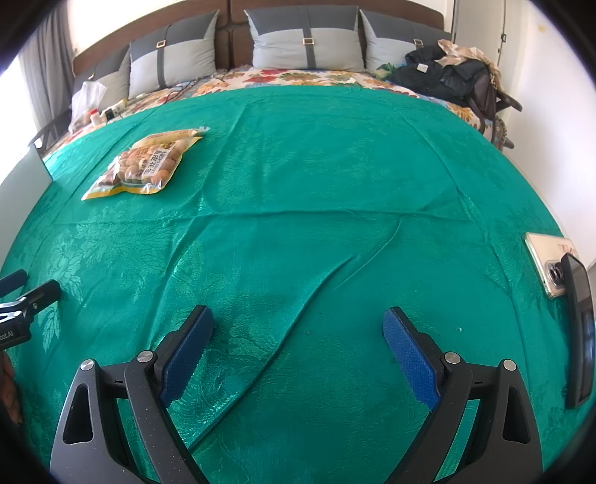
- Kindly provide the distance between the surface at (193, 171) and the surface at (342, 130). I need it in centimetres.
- 17.0 cm
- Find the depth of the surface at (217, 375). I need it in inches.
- 3.7 in
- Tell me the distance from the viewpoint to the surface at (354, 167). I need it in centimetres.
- 19.3 cm
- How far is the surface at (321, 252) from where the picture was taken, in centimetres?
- 13.8 cm
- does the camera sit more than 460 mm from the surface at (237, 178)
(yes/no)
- no
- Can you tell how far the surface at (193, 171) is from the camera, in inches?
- 7.7 in
